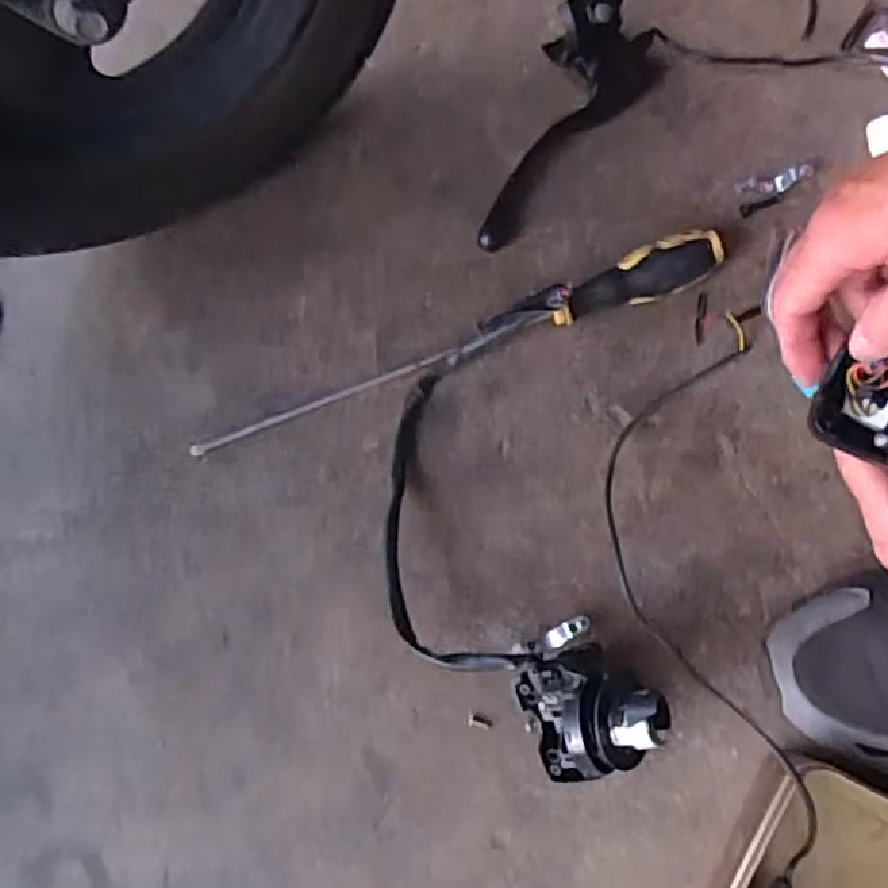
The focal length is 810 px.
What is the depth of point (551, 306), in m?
0.473
